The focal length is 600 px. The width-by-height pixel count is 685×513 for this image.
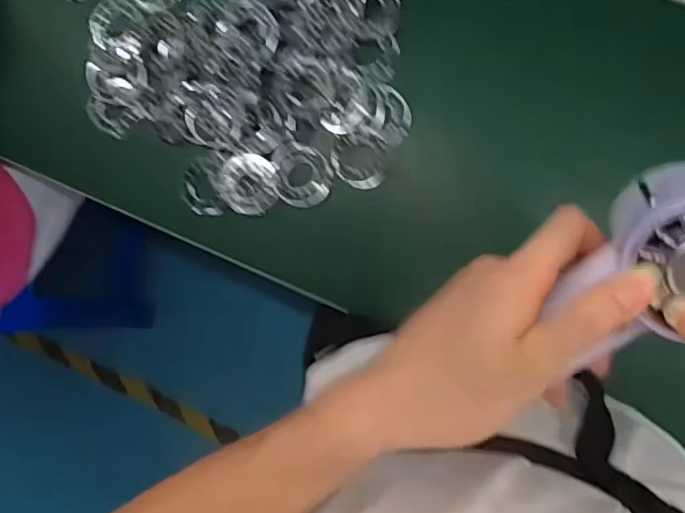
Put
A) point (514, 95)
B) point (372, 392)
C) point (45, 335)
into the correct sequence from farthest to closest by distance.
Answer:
point (45, 335), point (514, 95), point (372, 392)

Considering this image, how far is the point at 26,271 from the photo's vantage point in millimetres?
889

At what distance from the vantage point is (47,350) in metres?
1.363

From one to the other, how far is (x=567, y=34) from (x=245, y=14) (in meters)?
0.394

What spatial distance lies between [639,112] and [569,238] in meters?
0.554

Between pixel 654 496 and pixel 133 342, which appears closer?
pixel 654 496

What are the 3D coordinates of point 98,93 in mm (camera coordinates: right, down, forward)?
(-259, -173, 638)

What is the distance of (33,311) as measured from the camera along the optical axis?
1320mm

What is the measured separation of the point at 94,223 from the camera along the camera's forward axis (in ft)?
4.454

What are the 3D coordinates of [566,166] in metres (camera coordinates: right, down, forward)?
(0.302, -0.121, 0.807)

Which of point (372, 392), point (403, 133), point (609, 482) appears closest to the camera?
point (372, 392)

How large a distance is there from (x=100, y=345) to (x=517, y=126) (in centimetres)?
107.0

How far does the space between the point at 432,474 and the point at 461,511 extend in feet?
0.118

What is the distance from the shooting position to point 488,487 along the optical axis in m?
0.322

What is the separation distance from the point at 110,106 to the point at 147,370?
0.943 m

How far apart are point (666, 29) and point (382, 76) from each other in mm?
337

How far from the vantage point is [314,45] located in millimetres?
582

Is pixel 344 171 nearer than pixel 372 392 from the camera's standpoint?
No

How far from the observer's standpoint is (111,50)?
639 millimetres

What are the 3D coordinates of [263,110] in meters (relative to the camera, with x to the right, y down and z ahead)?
(-0.080, -0.149, 0.607)

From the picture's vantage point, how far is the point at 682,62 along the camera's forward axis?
2.182 feet

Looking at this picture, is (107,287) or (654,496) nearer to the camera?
(654,496)

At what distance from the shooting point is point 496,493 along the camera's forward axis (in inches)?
12.55
